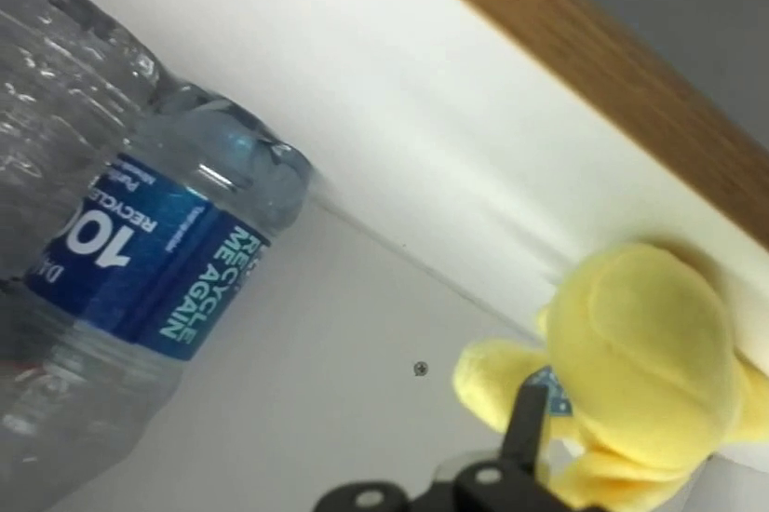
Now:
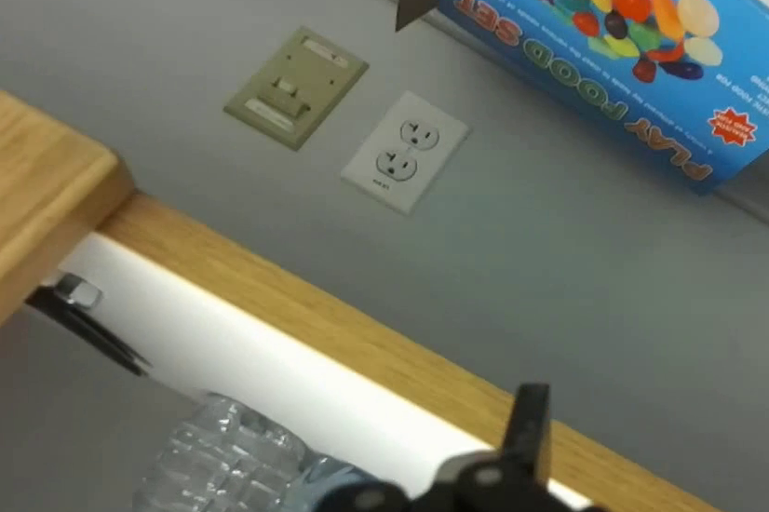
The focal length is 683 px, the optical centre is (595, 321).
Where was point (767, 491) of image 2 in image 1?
hidden
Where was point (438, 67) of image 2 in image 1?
out of view
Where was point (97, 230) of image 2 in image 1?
out of view
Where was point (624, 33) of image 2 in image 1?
out of view
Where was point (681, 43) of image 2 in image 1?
out of view
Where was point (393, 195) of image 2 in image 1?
out of view
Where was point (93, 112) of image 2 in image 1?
out of view
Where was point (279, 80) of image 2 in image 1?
out of view
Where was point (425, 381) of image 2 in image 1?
out of view
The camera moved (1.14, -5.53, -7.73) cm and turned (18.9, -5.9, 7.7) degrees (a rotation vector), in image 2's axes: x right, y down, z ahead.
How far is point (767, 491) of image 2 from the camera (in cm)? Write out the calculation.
In image 1: hidden, so can't triangulate
Depth by eye ≈ 61.2 cm
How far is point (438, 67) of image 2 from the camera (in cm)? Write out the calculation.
In image 1: out of view, so can't triangulate
Depth by eye ≈ 65.1 cm
